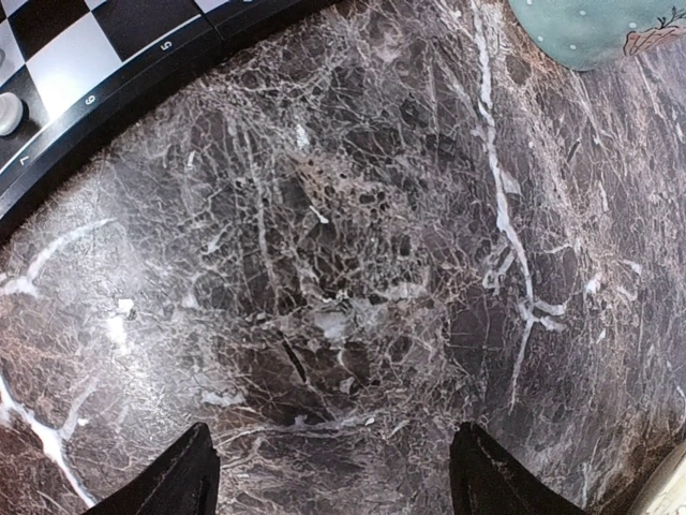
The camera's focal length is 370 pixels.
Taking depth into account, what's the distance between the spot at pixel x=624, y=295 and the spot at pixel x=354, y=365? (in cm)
Roughly 16.2 cm in a straight line.
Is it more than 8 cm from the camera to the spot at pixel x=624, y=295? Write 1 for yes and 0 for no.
1
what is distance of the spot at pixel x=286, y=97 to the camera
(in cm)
12.6 cm or so.
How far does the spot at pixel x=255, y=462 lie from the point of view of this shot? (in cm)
12.8 cm.
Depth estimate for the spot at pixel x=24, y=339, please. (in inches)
4.3 in from the camera.
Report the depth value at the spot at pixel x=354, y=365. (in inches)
Its depth is about 5.3 in.
